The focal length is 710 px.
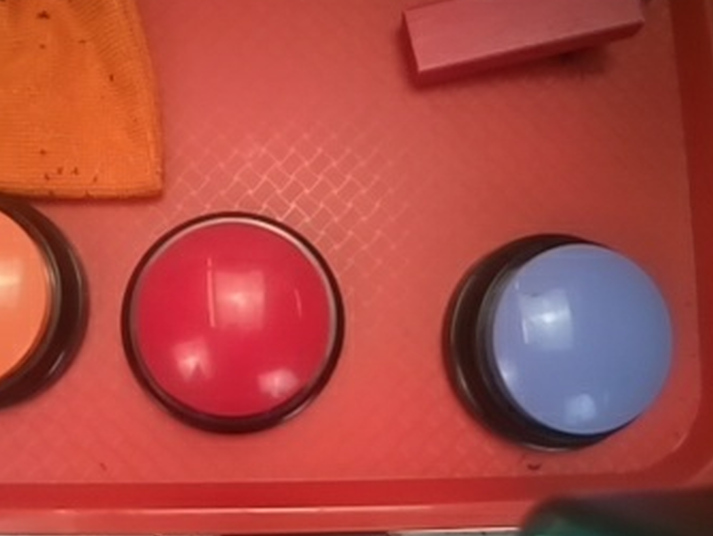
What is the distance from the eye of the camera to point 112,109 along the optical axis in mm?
292

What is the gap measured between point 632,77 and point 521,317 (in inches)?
5.37

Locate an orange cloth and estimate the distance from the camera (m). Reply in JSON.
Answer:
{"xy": [37, 69], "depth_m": 0.289}

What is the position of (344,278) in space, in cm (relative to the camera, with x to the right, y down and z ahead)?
(-0.5, 0.4, 30.3)

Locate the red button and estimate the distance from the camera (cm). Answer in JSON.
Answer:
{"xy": [233, 317], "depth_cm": 25.6}

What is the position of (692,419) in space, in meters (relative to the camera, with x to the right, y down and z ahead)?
(0.146, 0.065, 0.315)

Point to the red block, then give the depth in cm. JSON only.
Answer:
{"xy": [526, 22], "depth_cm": 31.1}

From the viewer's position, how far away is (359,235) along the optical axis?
308 mm

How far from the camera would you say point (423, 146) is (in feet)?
1.046

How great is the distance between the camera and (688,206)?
33.2 centimetres

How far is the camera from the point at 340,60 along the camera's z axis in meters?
0.321

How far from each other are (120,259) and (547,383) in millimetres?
178

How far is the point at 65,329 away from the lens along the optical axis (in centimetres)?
26.6

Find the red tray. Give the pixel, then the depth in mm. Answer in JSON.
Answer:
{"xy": [263, 473], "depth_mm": 283}

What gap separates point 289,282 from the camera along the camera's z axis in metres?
0.264

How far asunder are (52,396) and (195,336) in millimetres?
76

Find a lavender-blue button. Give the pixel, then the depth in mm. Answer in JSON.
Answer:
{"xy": [577, 338], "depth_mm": 274}

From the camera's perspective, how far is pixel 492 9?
1.024ft

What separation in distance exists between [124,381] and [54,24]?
6.07 inches
